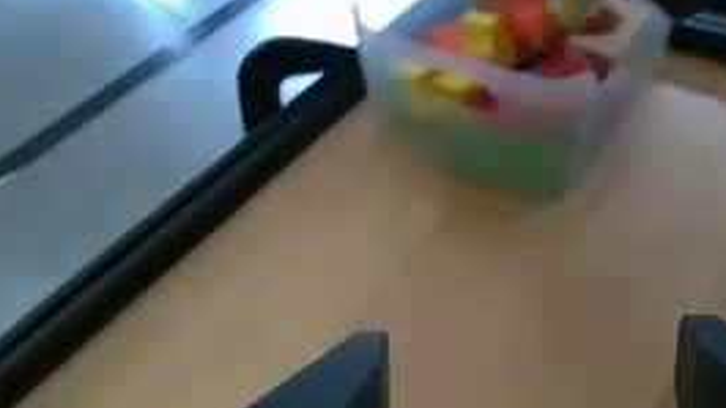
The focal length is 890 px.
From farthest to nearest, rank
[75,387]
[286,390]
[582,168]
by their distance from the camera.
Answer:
[582,168] → [75,387] → [286,390]

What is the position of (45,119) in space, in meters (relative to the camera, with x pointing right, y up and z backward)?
(-0.742, 0.199, -2.130)

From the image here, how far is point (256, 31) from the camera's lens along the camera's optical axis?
7.826 ft

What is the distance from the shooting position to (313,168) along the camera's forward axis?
51.4cm

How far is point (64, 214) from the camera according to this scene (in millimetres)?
1849

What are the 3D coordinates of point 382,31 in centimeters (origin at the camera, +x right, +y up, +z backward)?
(1.1, 9.2, -47.5)

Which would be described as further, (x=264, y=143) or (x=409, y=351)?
(x=264, y=143)

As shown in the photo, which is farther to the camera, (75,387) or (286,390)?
(75,387)

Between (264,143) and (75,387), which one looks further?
(264,143)

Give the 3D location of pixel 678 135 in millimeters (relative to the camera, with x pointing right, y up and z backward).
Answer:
(187, 40, -513)

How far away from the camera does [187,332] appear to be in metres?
0.426

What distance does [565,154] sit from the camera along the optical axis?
459 mm

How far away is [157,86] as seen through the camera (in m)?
2.207

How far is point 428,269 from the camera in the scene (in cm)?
44.6

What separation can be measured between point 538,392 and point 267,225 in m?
0.174

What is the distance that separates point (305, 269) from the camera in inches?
17.82

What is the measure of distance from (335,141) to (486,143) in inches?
4.06

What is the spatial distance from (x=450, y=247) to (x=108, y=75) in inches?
76.74

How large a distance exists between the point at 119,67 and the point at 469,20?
1.920m

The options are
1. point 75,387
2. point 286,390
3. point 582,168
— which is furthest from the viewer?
point 582,168

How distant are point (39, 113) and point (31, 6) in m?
0.560

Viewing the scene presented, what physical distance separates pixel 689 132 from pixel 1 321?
142.2 cm

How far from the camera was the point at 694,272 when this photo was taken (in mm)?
431
